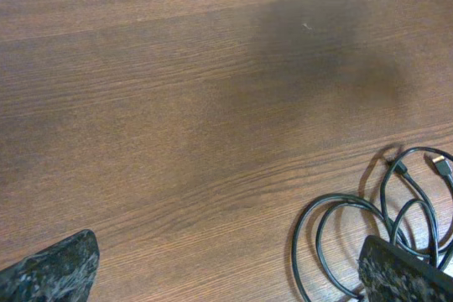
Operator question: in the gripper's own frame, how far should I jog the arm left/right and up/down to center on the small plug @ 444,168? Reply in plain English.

The gripper should go 11.1 inches to the right and 4.3 inches down.

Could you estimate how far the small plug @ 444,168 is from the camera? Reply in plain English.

Depth: 14.3 inches.

